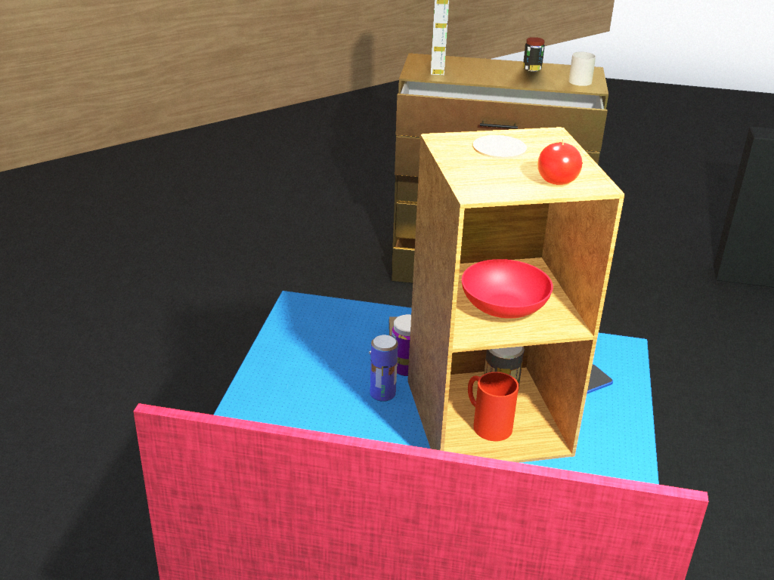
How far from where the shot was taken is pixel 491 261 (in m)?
1.677

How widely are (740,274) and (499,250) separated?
2.424 m

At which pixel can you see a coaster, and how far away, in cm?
[500, 146], 155.4 cm

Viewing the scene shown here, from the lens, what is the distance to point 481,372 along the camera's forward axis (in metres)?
1.918

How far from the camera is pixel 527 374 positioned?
191.8 cm

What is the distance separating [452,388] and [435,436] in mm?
215

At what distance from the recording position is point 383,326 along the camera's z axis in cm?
206.4

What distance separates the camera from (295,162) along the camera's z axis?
4750 mm

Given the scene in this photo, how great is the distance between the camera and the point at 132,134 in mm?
4903

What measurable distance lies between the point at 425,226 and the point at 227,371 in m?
1.778

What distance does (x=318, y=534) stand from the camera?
149.7 centimetres

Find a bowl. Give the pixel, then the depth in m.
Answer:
(506, 288), 1.676 m

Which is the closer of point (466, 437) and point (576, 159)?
point (576, 159)

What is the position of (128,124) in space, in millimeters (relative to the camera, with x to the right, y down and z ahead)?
(-1390, -894, 4864)

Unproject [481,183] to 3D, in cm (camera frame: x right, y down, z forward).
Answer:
(15.1, -16.9, 143.7)

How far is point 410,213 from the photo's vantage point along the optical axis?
367.0 centimetres

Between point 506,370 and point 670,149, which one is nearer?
point 506,370

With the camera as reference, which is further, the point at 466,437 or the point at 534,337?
the point at 466,437

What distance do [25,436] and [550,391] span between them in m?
1.879
